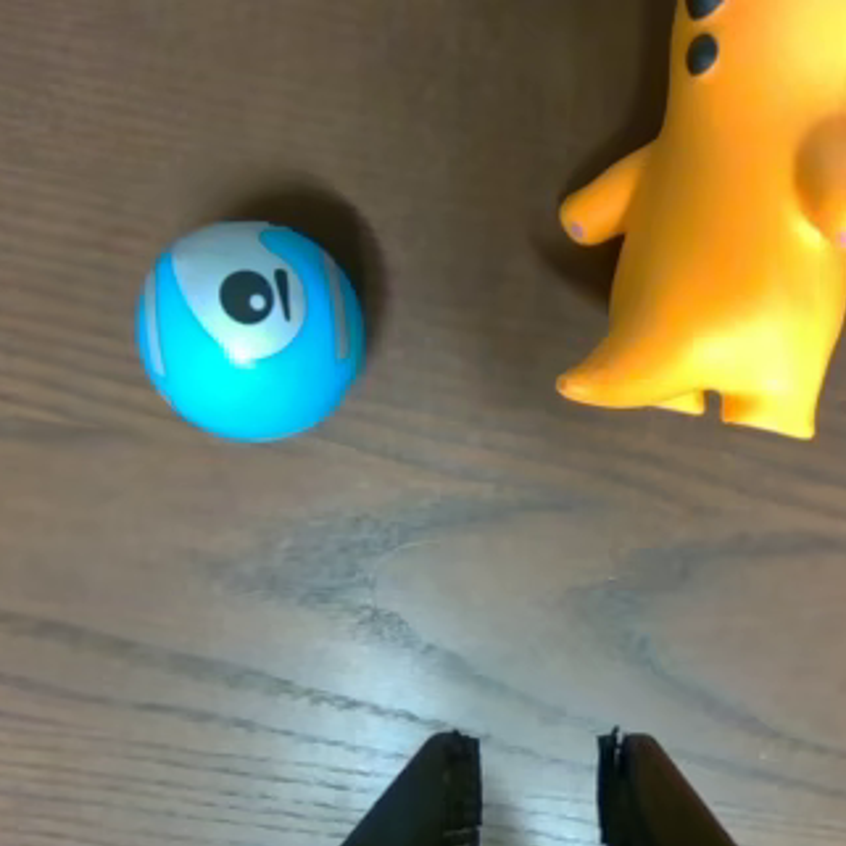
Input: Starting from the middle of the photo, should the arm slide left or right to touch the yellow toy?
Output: right
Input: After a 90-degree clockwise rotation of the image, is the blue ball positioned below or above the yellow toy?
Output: above
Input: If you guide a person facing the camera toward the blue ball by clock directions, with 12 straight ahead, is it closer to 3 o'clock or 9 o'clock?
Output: 3 o'clock
